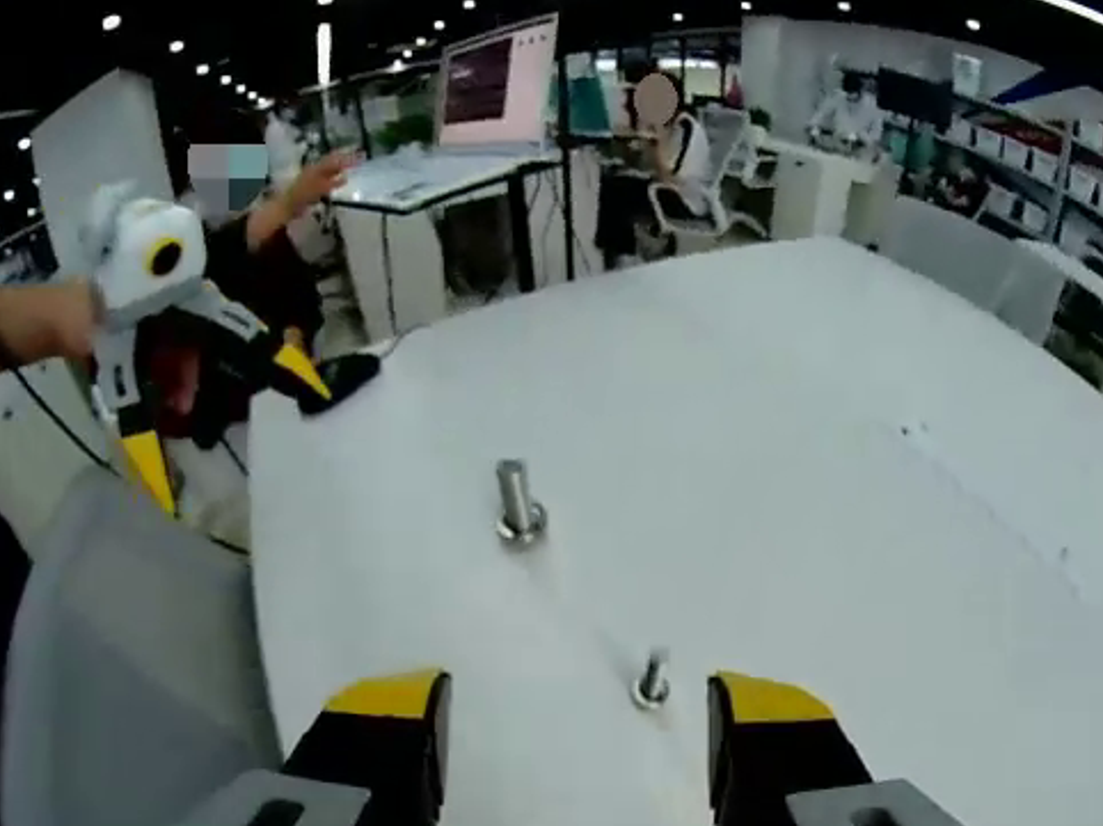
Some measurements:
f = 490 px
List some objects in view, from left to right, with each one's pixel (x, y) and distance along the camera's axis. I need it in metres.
- silver metal bolt: [522, 520], 0.323 m
- silver metal bolt: [651, 689], 0.241 m
- white office chair: [724, 129], 2.247 m
- white office chair: [754, 168], 2.498 m

